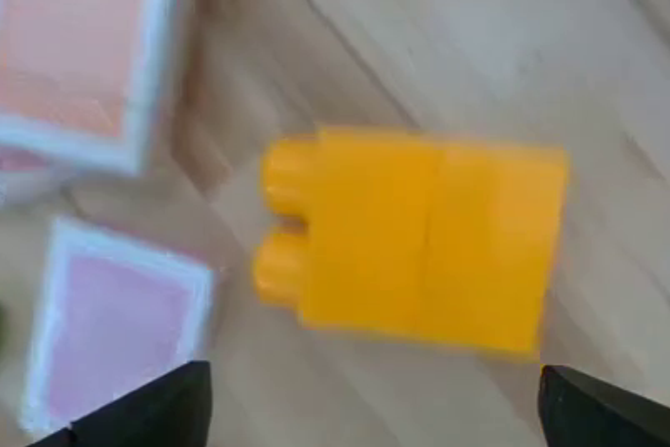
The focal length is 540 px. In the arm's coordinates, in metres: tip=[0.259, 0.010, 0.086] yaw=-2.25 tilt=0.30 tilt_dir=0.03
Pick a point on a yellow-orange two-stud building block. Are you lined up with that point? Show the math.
Yellow-orange two-stud building block: pixel (417, 257)
Spot straight below the gripper: (401, 323)
Gap right in the picture ~ 0.005 m
Gap up in the picture ~ 0.021 m
Picture right, in the arm's axes = (cos(yaw), sin(yaw)) = (cos(-2.25), sin(-2.25)) = (-0.628, -0.778)
Picture up, in the arm's axes = (-sin(yaw), cos(yaw)) = (0.778, -0.628)
Move = gap right * picture right + gap up * picture up = 0.005 * (-0.628, -0.778) + 0.021 * (0.778, -0.628) = (0.013, -0.017) m
New position = tip + move = (0.259, 0.010) + (0.013, -0.017) = (0.272, -0.007) m
Length of the move = sqrt(0.013**2 + (-0.017)**2) = 0.021 m
Lined up (within 0.02 m)? 0.021 >= 0.02, so no
